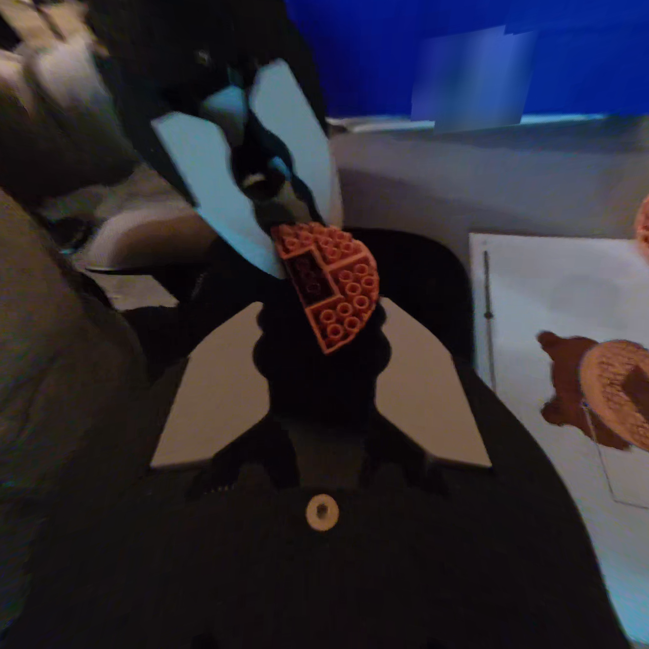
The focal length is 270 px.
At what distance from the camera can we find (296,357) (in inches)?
6.07

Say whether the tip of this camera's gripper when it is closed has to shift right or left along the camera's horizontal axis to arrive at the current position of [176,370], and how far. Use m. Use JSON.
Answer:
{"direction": "left", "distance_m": 0.045}

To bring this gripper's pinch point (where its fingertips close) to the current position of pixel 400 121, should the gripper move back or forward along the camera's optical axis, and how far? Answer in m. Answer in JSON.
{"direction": "forward", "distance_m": 0.100}

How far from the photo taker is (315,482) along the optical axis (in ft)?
0.45

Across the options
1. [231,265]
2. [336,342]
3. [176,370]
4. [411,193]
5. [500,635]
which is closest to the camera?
[500,635]

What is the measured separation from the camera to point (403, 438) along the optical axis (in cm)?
6.6

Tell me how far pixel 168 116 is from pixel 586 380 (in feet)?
0.80

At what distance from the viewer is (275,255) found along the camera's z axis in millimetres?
146

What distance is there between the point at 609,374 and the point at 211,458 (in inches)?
7.45

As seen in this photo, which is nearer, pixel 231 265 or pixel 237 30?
pixel 237 30

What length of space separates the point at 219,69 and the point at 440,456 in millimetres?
181

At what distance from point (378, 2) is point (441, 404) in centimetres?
25.5

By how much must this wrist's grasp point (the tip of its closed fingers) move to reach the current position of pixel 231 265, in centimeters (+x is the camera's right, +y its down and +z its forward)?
(-6.3, -3.0, 4.2)

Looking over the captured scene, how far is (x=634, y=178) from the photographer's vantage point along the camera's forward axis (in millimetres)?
188

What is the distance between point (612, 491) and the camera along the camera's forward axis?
11.7 centimetres

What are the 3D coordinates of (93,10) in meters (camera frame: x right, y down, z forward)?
(-0.097, -0.132, 0.115)

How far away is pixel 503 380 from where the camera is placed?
0.14 metres

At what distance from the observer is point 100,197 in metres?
1.48

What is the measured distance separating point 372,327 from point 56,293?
177 mm

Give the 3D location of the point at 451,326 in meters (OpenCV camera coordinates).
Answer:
(0.070, 0.001, 0.150)

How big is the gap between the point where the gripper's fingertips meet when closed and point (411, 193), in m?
0.13

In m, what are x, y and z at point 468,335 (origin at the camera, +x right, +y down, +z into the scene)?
(0.078, 0.006, 0.148)

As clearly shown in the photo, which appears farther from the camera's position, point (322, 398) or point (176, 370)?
point (322, 398)

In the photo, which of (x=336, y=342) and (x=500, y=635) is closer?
(x=500, y=635)

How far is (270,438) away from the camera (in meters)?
0.07

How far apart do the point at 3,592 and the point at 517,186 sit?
0.38m

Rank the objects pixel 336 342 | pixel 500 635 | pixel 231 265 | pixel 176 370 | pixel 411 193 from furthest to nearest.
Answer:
1. pixel 411 193
2. pixel 231 265
3. pixel 336 342
4. pixel 176 370
5. pixel 500 635
